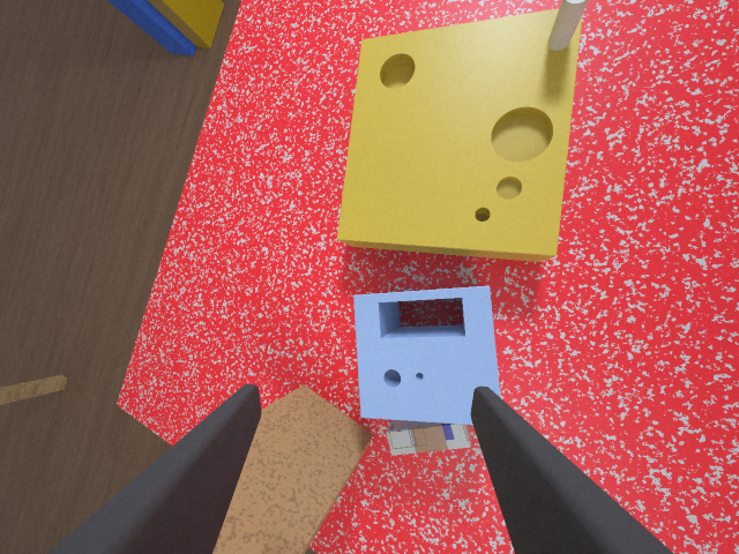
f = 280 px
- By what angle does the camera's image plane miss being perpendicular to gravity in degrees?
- 18°
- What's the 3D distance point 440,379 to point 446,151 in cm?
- 17 cm
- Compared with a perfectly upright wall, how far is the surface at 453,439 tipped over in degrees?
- 90°
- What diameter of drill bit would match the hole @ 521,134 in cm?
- 4 cm
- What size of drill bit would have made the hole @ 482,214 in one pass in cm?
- 1 cm
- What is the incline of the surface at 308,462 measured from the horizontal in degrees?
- 90°
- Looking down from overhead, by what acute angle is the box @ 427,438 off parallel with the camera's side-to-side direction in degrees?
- 15°
